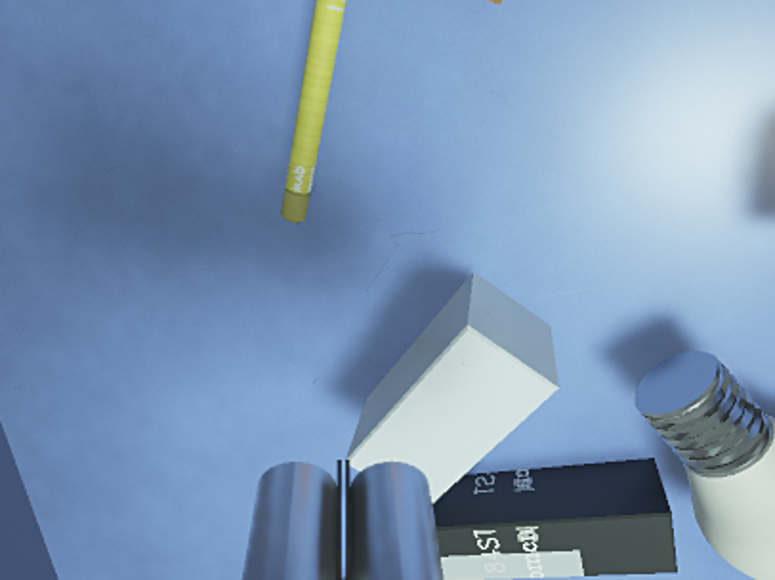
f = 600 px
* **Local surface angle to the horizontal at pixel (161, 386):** 0 deg
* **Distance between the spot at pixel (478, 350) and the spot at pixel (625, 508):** 8.1 centimetres
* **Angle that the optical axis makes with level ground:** 63 deg
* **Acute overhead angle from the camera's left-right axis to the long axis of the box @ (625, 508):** 16 deg
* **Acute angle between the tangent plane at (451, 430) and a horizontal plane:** 0 deg
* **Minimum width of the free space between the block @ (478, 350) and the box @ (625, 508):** 1.7 centimetres
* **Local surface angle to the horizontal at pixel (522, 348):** 90 deg
